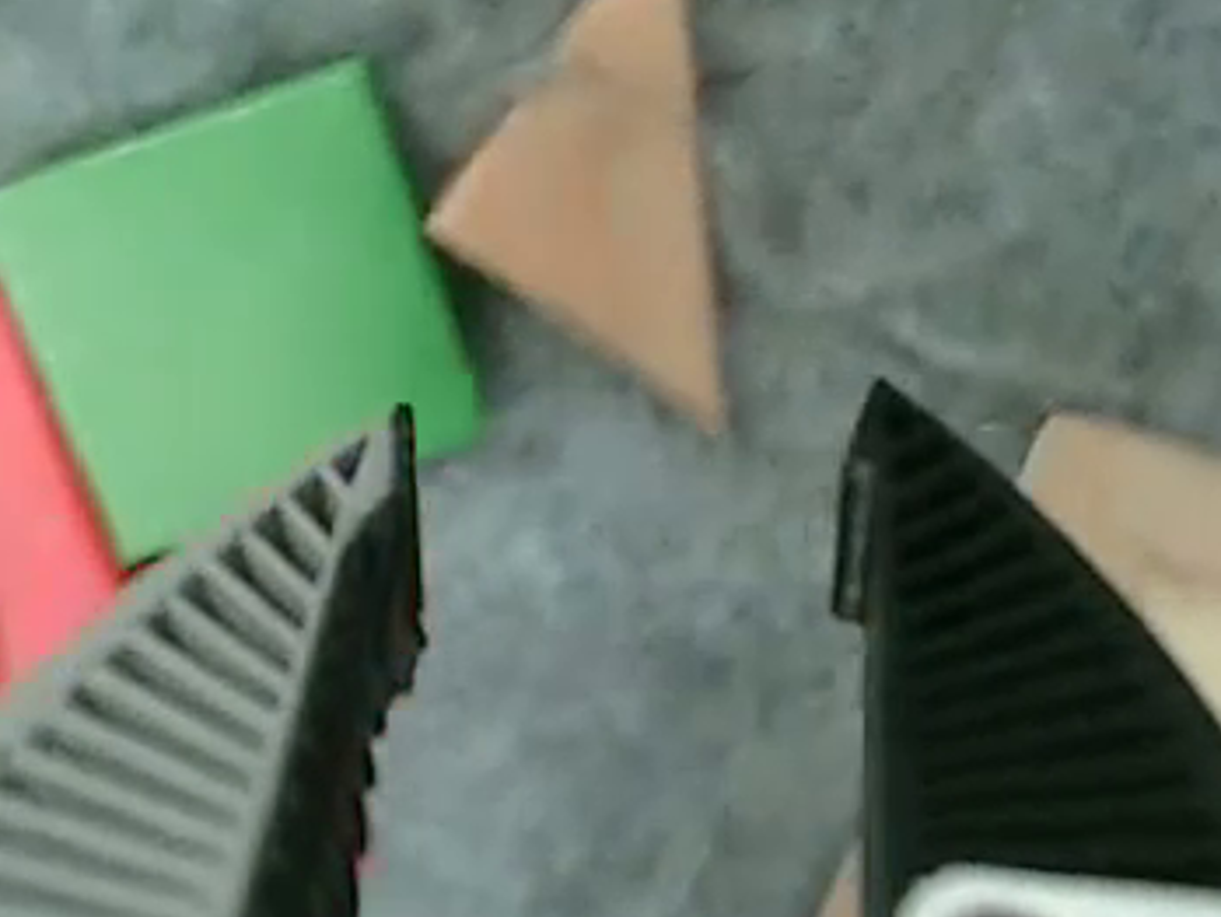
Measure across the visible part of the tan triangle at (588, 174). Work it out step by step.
True size ~ 2.5 cm
Edge pixels: (441, 188), (699, 165)
Apparent size = sqrt((699 - 441)**2 + (188 - 165)**2) = 259 px
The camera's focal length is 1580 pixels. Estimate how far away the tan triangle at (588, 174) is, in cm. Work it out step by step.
Distance = focal length * true size / apparent size = 1580 * 2.5 / 259 = 15.3 cm
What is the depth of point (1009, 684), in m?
0.095
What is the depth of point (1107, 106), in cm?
15.4
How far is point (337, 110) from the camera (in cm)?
13.8
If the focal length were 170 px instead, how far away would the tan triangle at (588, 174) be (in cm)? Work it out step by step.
Distance = focal length * true size / apparent size = 170 * 2.5 / 259 = 1.6 cm
